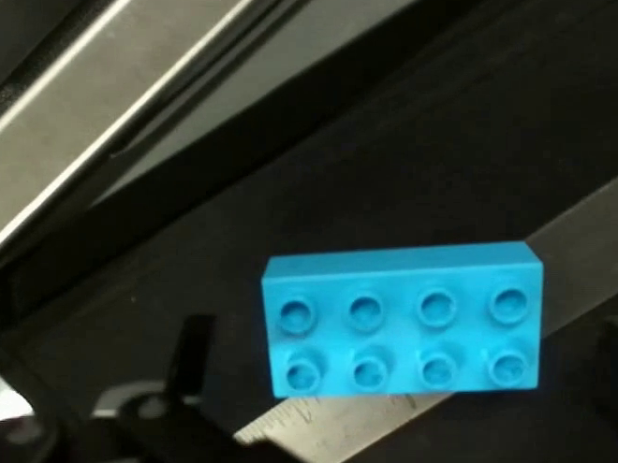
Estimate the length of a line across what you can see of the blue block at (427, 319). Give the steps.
True span ≈ 6.0 cm
Edges: (266, 328), (540, 314)
Apparent span = √((540 − 266)² + (328 − 314)²) = 274 px
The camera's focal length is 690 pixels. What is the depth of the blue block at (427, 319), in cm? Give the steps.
Distance from the camera = focal length × true span ÷ apparent span = 690 × 6.0 ÷ 274 = 15.1 cm
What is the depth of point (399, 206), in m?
0.200
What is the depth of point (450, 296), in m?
0.148
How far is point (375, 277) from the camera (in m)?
0.151
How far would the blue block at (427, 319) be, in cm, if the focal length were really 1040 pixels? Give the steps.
Distance from the camera = focal length × true span ÷ apparent span = 1040 × 6.0 ÷ 274 = 22.8 cm
